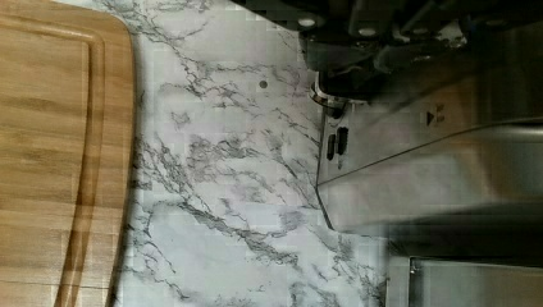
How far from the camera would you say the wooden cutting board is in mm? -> 238mm.
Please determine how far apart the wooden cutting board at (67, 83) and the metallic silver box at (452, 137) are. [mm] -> 215mm.
